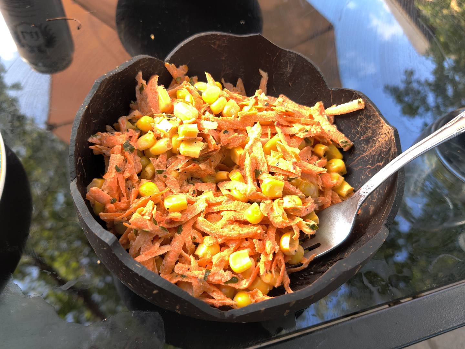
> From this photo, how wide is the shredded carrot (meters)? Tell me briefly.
0.113 m, roughly.
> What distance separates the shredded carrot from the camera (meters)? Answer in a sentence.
It's roughly 0.200 m from the lens.
